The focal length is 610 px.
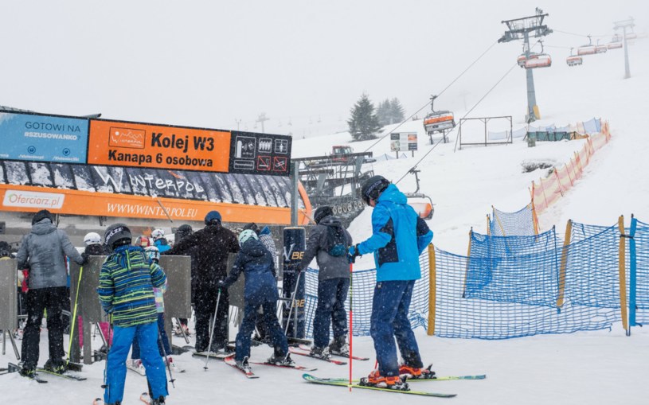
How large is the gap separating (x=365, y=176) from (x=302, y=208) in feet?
30.8

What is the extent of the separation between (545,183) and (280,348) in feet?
63.4

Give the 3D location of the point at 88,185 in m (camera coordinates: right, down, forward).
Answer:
(-6.52, -0.46, 16.77)

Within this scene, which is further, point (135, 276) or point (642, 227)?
point (642, 227)

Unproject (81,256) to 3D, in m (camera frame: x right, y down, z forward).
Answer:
(-2.69, 0.60, 6.72)

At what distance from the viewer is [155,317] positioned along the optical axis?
17.2 ft

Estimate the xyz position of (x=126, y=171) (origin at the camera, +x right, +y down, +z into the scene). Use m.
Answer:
(-5.86, -0.92, 17.91)

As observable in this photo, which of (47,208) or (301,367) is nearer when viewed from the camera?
(301,367)

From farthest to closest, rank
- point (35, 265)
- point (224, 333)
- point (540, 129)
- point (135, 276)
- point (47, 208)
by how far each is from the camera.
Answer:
1. point (540, 129)
2. point (47, 208)
3. point (224, 333)
4. point (35, 265)
5. point (135, 276)

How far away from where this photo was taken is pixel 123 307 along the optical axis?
5055 millimetres

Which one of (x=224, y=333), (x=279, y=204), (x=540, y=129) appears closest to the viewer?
(x=224, y=333)

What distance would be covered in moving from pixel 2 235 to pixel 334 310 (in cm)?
1105

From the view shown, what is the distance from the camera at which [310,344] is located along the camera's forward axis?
27.5ft

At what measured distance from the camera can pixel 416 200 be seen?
28.1 meters

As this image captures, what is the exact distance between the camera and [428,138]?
66000 mm

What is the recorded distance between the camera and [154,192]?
18172 mm

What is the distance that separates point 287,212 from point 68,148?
11064 mm

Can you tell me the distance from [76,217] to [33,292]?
34.5 feet

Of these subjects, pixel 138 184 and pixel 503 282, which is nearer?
pixel 503 282

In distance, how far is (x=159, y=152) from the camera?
37.2 feet

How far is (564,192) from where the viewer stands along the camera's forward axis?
2394 cm

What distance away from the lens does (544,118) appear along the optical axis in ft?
194

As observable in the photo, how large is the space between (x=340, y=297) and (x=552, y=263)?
11.5 ft
